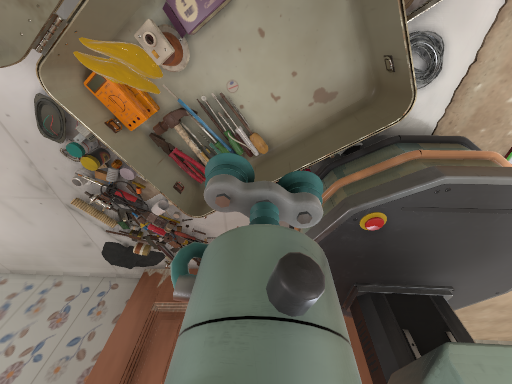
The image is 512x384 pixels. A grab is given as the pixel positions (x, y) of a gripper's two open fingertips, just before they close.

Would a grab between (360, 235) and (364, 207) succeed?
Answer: No

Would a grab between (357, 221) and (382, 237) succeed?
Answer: No

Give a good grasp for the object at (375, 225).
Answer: [[371, 210], [372, 232]]

